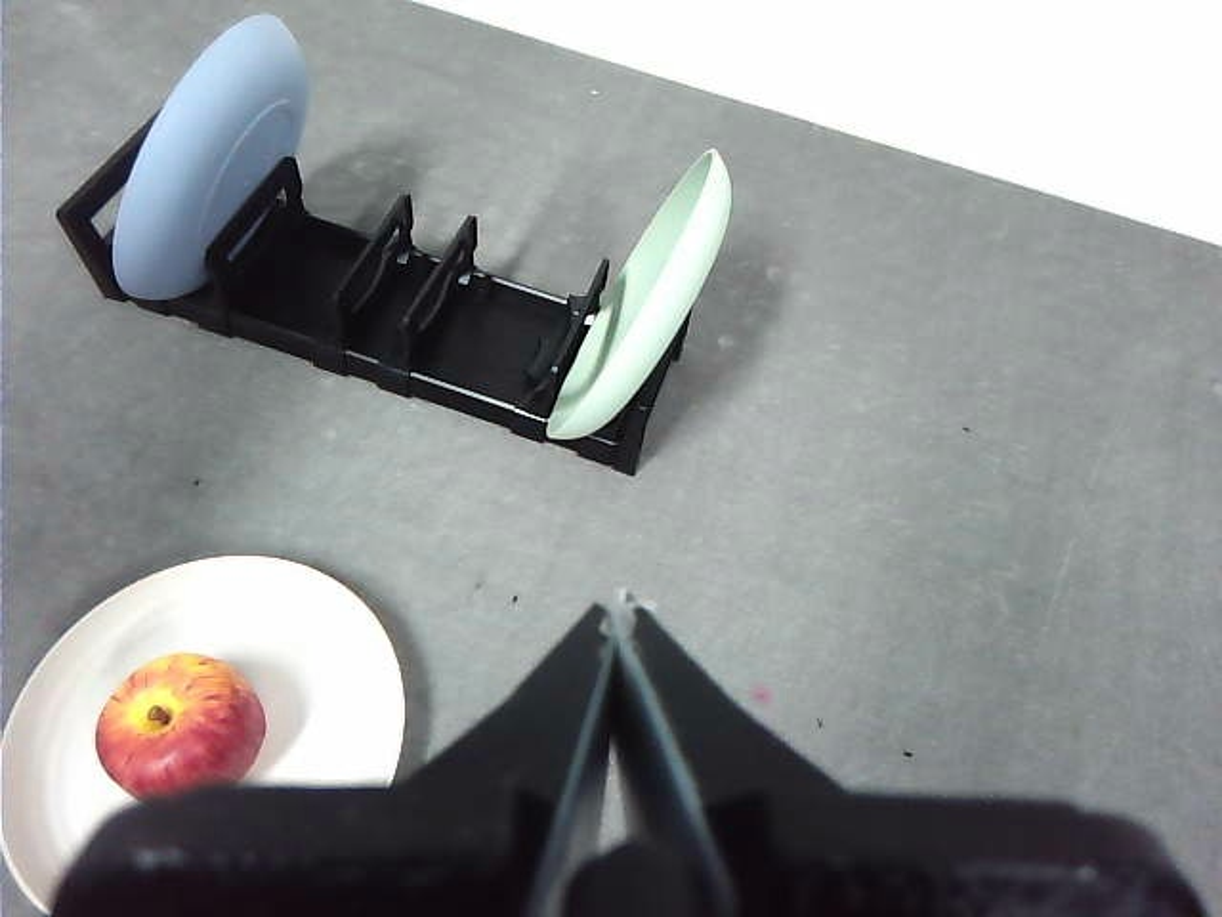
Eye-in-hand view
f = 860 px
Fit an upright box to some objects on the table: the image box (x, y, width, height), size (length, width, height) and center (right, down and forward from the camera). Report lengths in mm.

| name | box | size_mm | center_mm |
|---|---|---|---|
| white plate | [546, 149, 185, 290] | [144, 65, 199] | [15, -70, 518] |

